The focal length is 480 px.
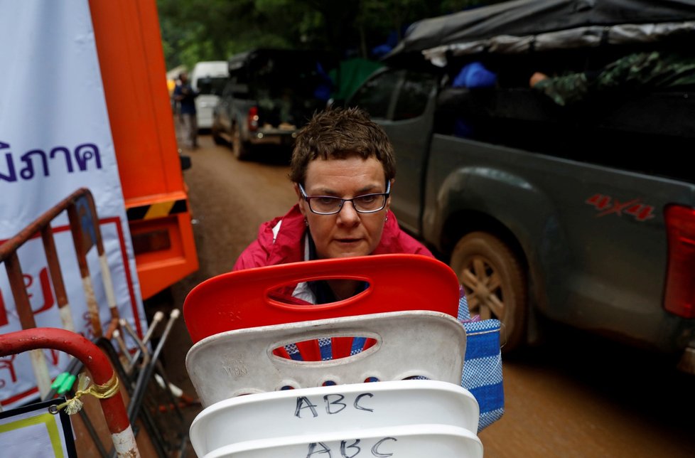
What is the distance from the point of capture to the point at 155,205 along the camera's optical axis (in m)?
2.96

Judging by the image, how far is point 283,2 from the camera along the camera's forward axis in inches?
623

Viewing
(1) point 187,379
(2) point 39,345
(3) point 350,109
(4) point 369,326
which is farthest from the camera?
(1) point 187,379

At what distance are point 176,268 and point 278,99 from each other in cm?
877

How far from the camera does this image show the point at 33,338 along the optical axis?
3.48ft

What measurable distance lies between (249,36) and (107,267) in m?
23.7

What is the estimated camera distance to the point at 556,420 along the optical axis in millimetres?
2859

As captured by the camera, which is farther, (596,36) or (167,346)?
(167,346)

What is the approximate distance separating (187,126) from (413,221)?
35.3 feet

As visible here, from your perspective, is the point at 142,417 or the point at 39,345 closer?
the point at 39,345

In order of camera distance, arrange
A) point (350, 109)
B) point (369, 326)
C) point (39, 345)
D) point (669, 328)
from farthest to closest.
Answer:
1. point (669, 328)
2. point (350, 109)
3. point (39, 345)
4. point (369, 326)

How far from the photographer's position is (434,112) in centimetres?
412

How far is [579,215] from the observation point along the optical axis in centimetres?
264

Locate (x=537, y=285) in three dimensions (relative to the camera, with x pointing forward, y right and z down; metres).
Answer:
(2.95, 1.17, 0.35)

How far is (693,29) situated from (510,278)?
167 centimetres

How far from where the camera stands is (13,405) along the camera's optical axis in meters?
2.46

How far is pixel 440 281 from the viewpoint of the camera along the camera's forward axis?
96 cm

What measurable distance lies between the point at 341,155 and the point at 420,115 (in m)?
3.12

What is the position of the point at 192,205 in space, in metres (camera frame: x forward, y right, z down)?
(7.99, -2.57, -0.40)

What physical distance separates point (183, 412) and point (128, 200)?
136 centimetres

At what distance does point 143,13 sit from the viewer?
8.81 feet

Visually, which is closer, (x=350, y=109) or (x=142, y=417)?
(x=350, y=109)

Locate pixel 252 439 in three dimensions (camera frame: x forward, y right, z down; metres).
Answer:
(0.88, -0.17, 0.39)
